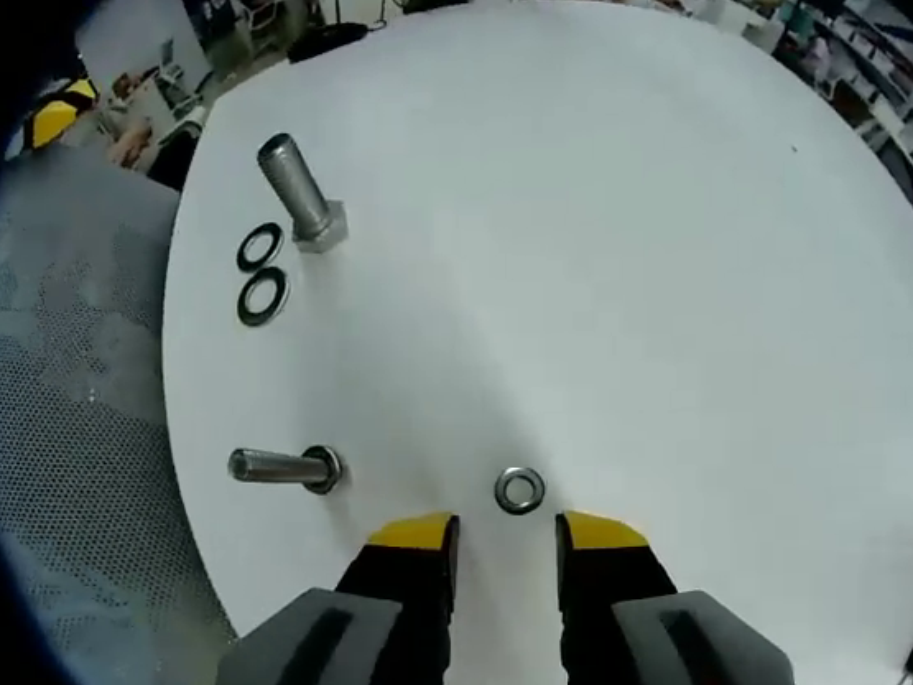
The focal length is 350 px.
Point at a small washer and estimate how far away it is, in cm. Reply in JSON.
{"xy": [517, 473], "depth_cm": 13.6}
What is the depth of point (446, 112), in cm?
20.7
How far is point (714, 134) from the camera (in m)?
0.21
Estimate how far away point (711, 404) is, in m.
0.14
